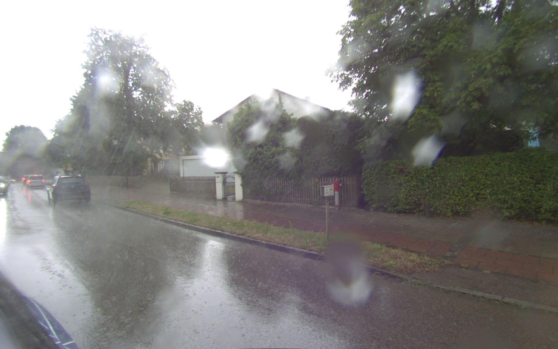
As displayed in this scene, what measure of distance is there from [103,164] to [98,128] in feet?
18.0

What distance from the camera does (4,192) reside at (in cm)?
2404

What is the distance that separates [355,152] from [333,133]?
1021mm

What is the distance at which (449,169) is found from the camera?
7628mm

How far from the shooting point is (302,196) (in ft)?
36.2

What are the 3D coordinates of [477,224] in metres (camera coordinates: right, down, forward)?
(4.92, 1.20, 7.05)

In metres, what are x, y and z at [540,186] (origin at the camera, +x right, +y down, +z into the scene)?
(5.97, 0.28, 6.51)

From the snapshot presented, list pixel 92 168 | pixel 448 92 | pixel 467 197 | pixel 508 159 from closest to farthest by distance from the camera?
pixel 448 92 → pixel 508 159 → pixel 467 197 → pixel 92 168

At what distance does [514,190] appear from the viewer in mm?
6739

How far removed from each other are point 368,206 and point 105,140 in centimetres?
2703

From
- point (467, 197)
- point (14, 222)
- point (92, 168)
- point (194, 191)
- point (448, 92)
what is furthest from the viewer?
point (92, 168)

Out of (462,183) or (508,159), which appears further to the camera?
(462,183)

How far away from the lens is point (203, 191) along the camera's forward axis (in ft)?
51.1

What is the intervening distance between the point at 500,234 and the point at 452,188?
1736mm

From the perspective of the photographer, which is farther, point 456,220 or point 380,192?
point 380,192

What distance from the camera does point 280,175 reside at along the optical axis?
11643mm

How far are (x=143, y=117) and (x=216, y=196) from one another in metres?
18.6

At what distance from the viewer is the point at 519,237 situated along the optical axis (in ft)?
20.9

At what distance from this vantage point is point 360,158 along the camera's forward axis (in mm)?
10484

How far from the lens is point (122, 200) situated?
54.1ft

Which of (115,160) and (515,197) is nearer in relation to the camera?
(515,197)

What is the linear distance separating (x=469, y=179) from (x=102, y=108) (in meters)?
28.6

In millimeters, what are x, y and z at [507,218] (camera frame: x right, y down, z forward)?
(5623, 1049, 7007)
